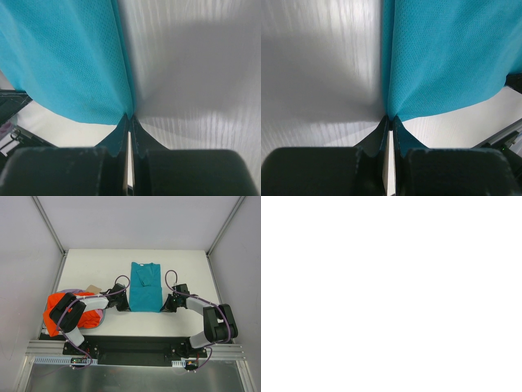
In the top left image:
From this vantage point, how far off is the teal t-shirt at (65, 57) (meters)? Answer in JSON. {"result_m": 0.143}
From this vantage point, how far off is the surface at (147, 56) (meters)? Answer in JSON. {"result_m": 0.111}
From this vantage point, how far off is the surface at (36, 88) (meters)? Answer in JSON. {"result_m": 0.198}
From this vantage point, how far off is the surface at (54, 171) (meters)? Answer in JSON. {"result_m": 0.029}
From this vantage point, how far off is the surface at (208, 102) (meters)? Answer in JSON. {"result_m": 0.108}
From this vantage point, how far off is the surface at (92, 64) (meters)? Answer in JSON. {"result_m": 0.131}
